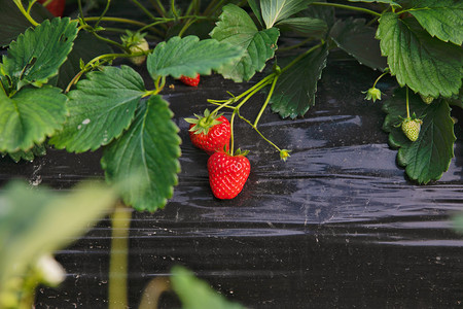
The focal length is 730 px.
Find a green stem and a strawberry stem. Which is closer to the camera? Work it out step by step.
Green stem: at (125, 22), depth: about 66.8 cm
Strawberry stem: at (266, 101), depth: about 57.2 cm
Depths: 57.2 < 66.8
Closer: strawberry stem
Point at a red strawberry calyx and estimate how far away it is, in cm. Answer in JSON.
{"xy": [204, 122], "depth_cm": 53.9}
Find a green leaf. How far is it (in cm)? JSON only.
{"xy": [146, 157], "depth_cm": 48.2}
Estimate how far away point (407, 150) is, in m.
0.561
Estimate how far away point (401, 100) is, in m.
0.578
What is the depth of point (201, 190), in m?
0.549
